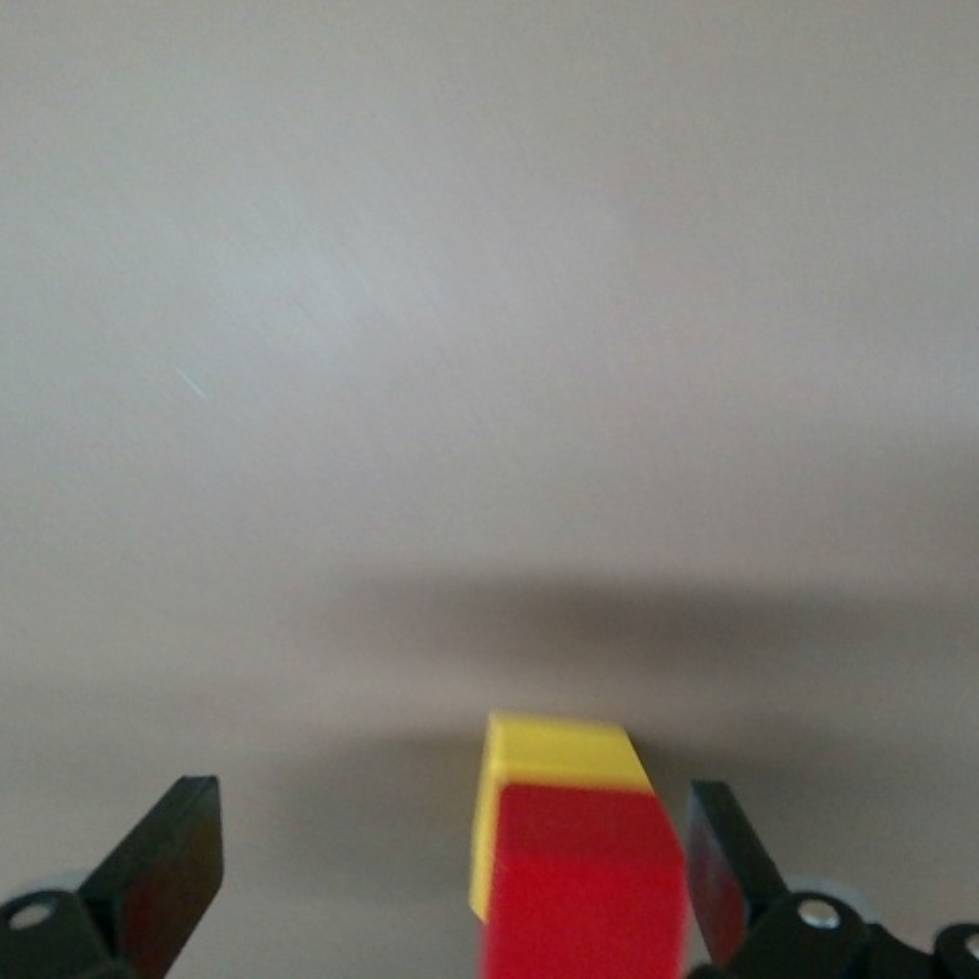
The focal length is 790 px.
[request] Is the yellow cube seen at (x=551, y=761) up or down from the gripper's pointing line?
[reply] Down
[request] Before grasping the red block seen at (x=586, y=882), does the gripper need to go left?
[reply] No
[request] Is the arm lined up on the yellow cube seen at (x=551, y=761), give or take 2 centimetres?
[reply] No
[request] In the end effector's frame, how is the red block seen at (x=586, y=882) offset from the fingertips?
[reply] Right: 2.9 centimetres; down: 3.1 centimetres; forward: 2.1 centimetres
